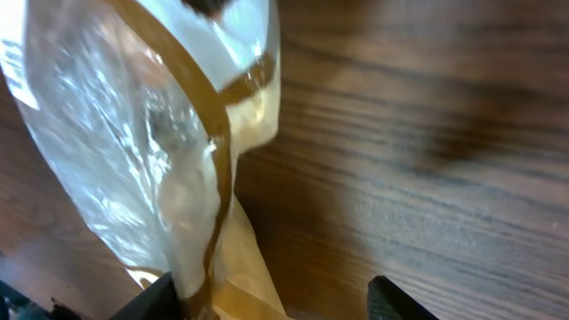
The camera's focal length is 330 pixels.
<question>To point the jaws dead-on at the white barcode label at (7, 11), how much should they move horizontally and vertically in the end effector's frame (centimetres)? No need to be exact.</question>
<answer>The in-plane displacement from the gripper axis to the white barcode label at (7, 11) amounts to 7 centimetres to the left and 7 centimetres up.</answer>
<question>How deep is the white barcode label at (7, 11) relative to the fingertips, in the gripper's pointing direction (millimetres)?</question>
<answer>For the fingertips to be even with the white barcode label at (7, 11), the arm must advance 14 millimetres.</answer>
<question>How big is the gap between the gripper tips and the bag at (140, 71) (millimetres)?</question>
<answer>The straight-line distance between the gripper tips and the bag at (140, 71) is 69 millimetres.</answer>
